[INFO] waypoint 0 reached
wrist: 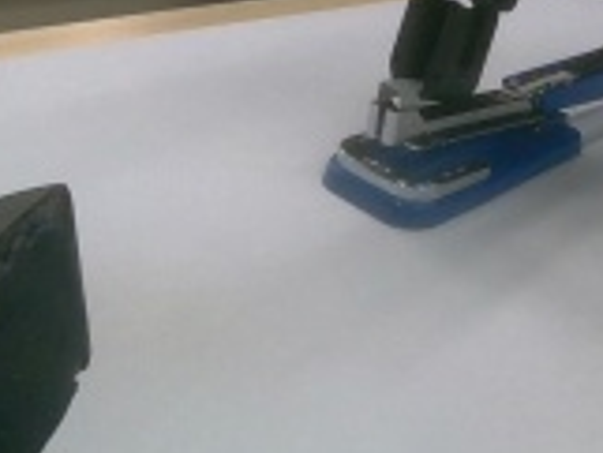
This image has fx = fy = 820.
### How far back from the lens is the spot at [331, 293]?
Looking through the camera, the spot at [331, 293] is about 276 millimetres away.

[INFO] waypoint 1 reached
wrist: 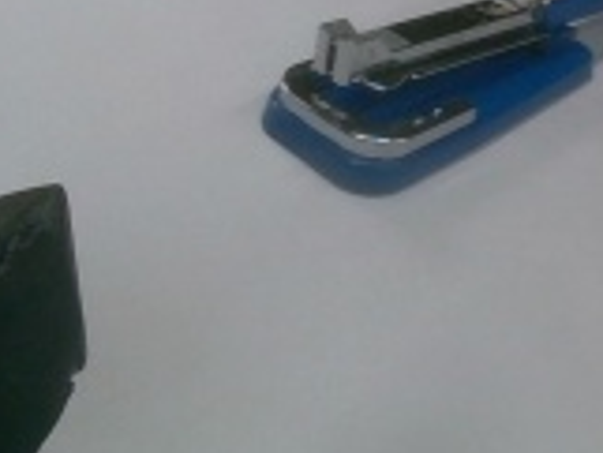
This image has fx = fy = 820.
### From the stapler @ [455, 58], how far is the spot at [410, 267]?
The direct distance between the stapler @ [455, 58] and the spot at [410, 267] works out to 82 millimetres.

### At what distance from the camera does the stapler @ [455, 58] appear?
Seen from the camera, the stapler @ [455, 58] lies at a depth of 265 millimetres.

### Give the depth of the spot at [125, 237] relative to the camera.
From where the picture was taken, the spot at [125, 237] is about 225 millimetres away.

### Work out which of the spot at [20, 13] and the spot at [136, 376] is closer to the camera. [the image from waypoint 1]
Looking at the spot at [20, 13] and the spot at [136, 376], what sits nearer the lens is the spot at [136, 376].

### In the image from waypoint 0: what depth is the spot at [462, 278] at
The spot at [462, 278] lies at roughly 289 millimetres from the camera.

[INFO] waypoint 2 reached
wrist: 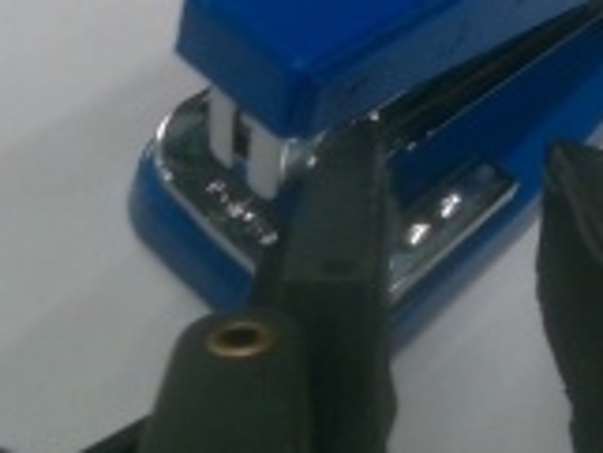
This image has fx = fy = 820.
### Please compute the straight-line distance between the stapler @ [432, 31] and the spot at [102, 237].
Between the stapler @ [432, 31] and the spot at [102, 237], the distance is 70 millimetres.

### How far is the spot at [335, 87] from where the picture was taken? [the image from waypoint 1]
The spot at [335, 87] sits 256 millimetres from the camera.

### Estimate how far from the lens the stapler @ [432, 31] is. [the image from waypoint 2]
Along the camera's viewing axis, the stapler @ [432, 31] is 115 millimetres out.

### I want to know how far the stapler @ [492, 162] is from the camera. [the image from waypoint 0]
From where the picture was taken, the stapler @ [492, 162] is about 344 millimetres away.

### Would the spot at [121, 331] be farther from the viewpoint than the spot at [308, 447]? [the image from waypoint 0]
yes

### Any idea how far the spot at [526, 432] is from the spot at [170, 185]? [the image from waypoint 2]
The spot at [170, 185] lies at a distance from the spot at [526, 432] of about 71 millimetres.

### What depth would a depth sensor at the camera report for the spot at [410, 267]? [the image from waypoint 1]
Along the camera's viewing axis, the spot at [410, 267] is 223 millimetres out.

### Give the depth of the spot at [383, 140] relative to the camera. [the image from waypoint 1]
The depth of the spot at [383, 140] is 241 millimetres.

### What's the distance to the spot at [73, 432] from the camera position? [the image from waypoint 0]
The spot at [73, 432] sits 218 millimetres from the camera.

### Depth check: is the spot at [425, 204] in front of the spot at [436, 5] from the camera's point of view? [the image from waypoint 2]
no

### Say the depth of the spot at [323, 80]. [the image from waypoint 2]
Looking through the camera, the spot at [323, 80] is about 103 millimetres away.

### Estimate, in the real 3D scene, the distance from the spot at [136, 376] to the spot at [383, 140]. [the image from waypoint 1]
From the spot at [136, 376] to the spot at [383, 140] it is 99 millimetres.

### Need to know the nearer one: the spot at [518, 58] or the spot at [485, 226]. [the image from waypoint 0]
In the depth comparison of the spot at [518, 58] and the spot at [485, 226], the closer one is the spot at [485, 226].

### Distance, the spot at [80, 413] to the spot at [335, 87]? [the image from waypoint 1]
The vector from the spot at [80, 413] to the spot at [335, 87] has a length of 125 millimetres.

